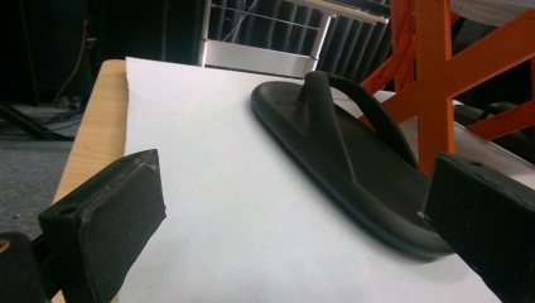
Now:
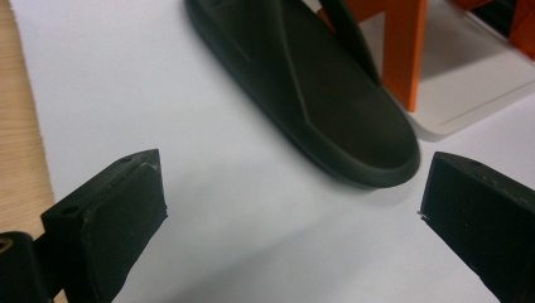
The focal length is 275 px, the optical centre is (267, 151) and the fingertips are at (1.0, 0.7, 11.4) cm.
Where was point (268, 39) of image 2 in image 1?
[321, 118]
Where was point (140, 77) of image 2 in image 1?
[209, 139]
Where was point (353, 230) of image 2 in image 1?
[408, 297]
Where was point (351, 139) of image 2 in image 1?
[396, 201]
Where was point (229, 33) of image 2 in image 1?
[288, 117]
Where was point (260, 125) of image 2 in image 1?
[307, 189]
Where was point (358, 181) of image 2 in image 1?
[402, 237]
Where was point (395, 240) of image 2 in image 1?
out of view
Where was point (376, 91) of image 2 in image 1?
[416, 174]
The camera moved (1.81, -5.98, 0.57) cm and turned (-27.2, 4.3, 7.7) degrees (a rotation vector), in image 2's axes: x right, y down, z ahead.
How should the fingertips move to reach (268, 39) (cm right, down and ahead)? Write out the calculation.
In image 1: (321, 118)
Lens distortion: small
Without the rotation = (321, 118) rotated by (27.2, -4.3, -7.7) degrees = (292, -41)
Disparity in y = -41 - 39 = -80 px
Pixels from centre = -41 - 151 = -192 px
Depth = (focal length × move down - pixels from centre × move ahead) / disparity = (275 × (-5.98) - (-192) × 0.57) / (-80) = (-1644.5 - (-109.44)) / (-80) = -1535.06 / (-80) = 19.2 cm
Right of the camera = (x - centre x) × depth / focal length = (268 - 267) × 19.2 / 275 = 0.1 cm
Down from the camera = (y - centre y) × depth / focal length = (39 - 151) × 19.2 / 275 = -7.8 cm
From the fingertips = (right, down, depth) - fingertips = (0.1, -7.8, 19.2) - (1.0, 0.7, 11.4) = (-0.9, -8.5, 7.8) cm
Between the fingers? no
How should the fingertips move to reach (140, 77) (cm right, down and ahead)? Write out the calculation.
In image 1: (209, 139)
Lens distortion: small
Without the rotation = (209, 139) rotated by (27.2, -4.3, -7.7) degrees = (166, 4)
Disparity in y = 4 - 77 = -73 px
Pixels from centre = 4 - 151 = -147 px
Depth = (focal length × move down - pixels from centre × move ahead) / disparity = (275 × (-5.98) - (-147) × 0.57) / (-73) = (-1644.5 - (-83.79)) / (-73) = -1560.71 / (-73) = 21.4 cm
Right of the camera = (x - centre x) × depth / focal length = (140 - 267) × 21.4 / 275 = -9.9 cm
Down from the camera = (y - centre y) × depth / focal length = (77 - 151) × 21.4 / 275 = -5.8 cm
From the fingertips = (right, down, depth) - fingertips = (-9.9, -5.8, 21.4) - (1.0, 0.7, 11.4) = (-10.9, -6.5, 10.0) cm
Between the fingers? no
